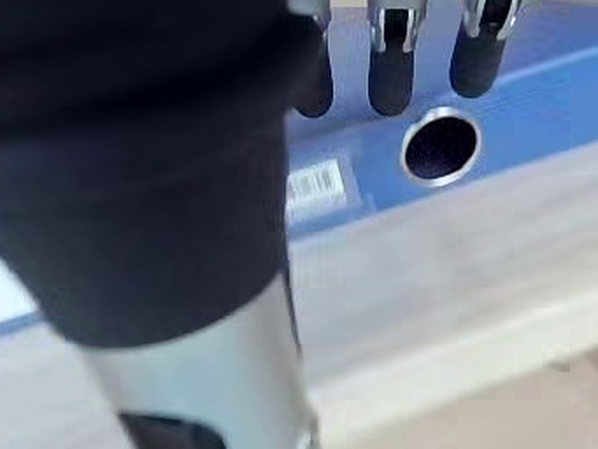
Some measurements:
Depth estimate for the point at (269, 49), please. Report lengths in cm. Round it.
~5 centimeters
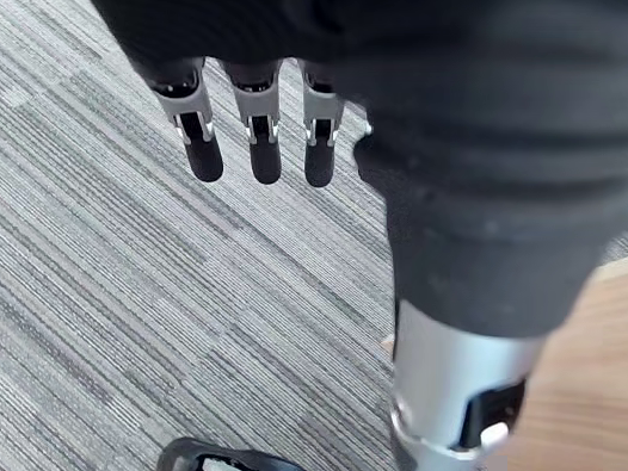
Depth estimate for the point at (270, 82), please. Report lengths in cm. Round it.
~13 centimeters
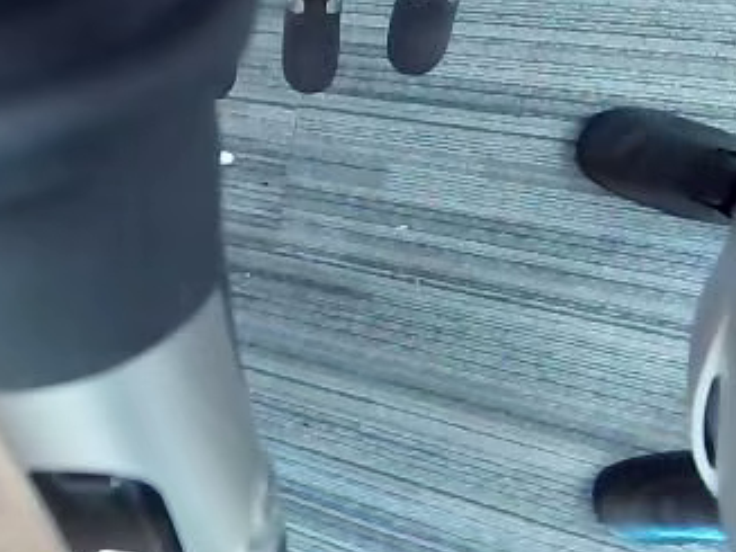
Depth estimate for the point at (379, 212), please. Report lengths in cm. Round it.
~62 centimeters
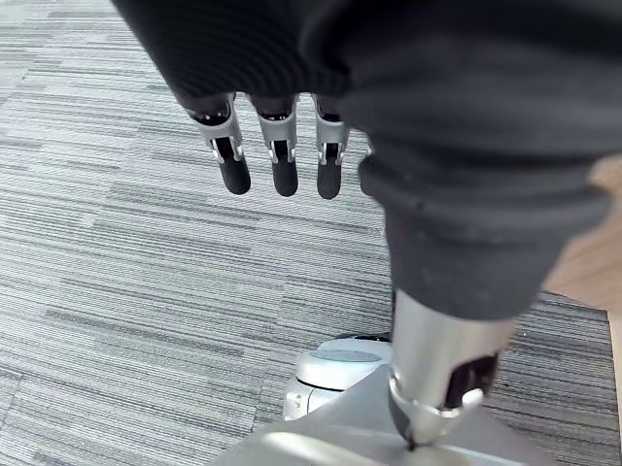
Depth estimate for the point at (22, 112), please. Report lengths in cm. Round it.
~83 centimeters
